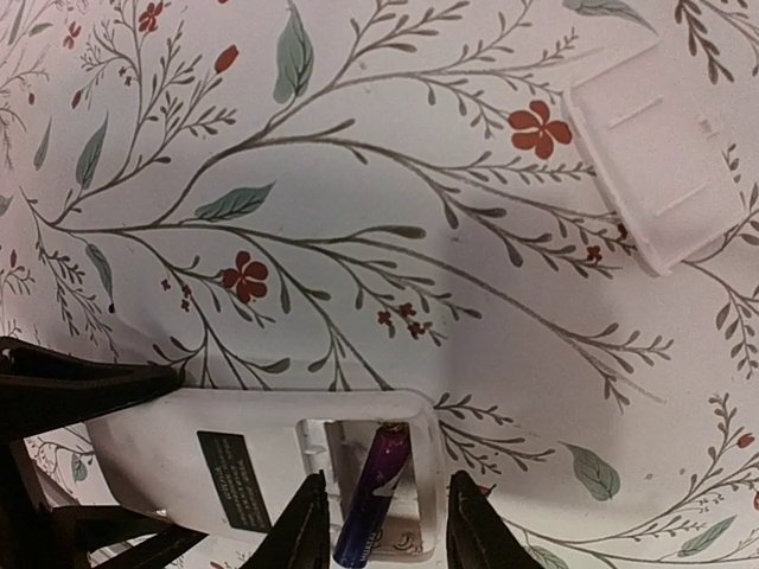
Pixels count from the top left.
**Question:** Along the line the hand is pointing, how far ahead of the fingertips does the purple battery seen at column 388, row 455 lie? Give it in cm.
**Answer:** Roughly 0.6 cm

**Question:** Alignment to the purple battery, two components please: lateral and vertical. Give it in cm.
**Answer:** Right by 0.0 cm, then up by 0.6 cm

